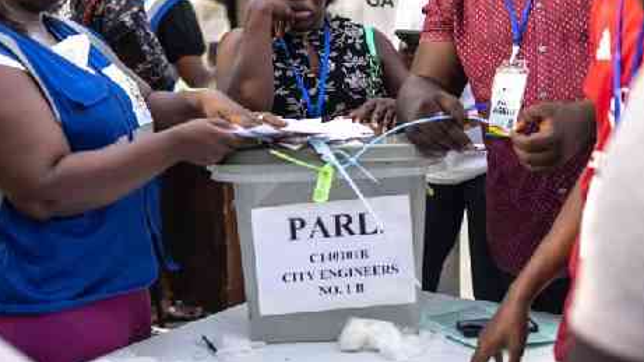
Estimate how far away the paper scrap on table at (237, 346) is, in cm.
226.0
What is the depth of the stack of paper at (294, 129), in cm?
221.3
